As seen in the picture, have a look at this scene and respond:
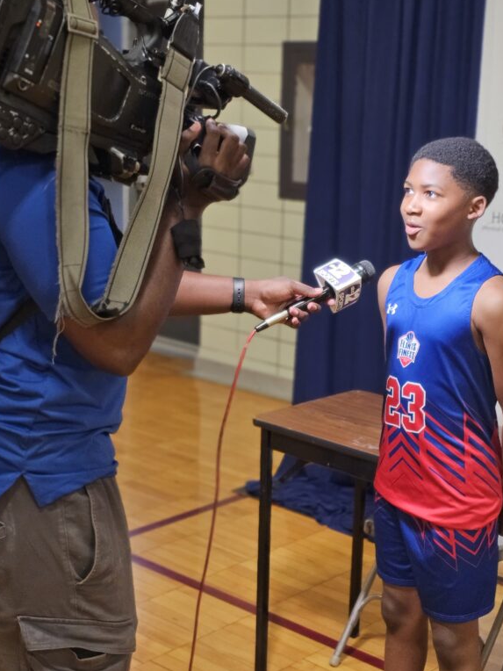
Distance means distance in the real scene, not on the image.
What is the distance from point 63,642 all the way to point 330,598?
85.1 inches

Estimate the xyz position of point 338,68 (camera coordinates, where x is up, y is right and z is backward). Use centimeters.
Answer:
(122, 40, -477)

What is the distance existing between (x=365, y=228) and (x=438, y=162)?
7.90 feet

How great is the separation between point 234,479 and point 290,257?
1.58 m

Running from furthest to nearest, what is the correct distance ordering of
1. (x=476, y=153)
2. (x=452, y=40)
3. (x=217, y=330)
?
(x=217, y=330) → (x=452, y=40) → (x=476, y=153)

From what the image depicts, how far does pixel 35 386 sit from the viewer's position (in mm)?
1603

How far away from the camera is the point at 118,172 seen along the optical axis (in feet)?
5.23

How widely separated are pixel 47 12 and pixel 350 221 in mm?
3461

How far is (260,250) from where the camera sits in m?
6.12

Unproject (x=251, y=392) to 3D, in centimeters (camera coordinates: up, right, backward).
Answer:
(-34, 0, -625)

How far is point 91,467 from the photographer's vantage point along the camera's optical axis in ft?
5.49

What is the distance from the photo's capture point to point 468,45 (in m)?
4.27

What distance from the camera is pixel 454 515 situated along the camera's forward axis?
89.8 inches

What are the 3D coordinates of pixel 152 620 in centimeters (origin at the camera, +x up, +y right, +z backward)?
(-96, -33, -345)

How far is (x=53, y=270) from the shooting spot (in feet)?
4.84

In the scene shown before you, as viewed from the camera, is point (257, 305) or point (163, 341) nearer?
point (257, 305)

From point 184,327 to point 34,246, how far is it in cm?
556

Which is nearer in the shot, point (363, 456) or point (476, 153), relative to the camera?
point (476, 153)

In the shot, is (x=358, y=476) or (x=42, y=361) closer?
(x=42, y=361)

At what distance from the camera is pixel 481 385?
2.26m

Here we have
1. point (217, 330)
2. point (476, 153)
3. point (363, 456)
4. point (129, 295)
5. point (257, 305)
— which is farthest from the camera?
point (217, 330)

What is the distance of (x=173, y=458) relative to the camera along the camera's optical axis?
5.06m

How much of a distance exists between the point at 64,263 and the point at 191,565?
2633 millimetres
